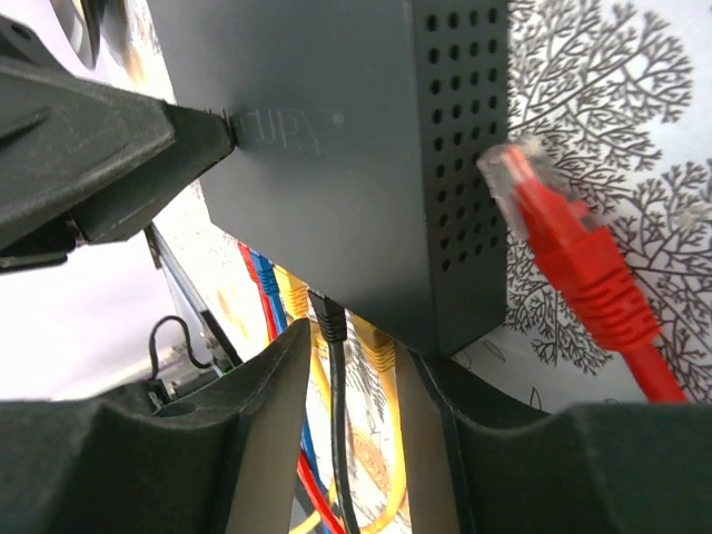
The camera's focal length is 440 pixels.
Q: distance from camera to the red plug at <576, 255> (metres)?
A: Somewhere near 0.076 metres.
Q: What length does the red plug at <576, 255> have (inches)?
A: It's 2.2 inches long.
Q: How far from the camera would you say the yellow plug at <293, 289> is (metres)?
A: The yellow plug at <293, 289> sits about 0.188 metres away.
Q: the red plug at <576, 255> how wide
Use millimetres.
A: It's about 12 millimetres across.
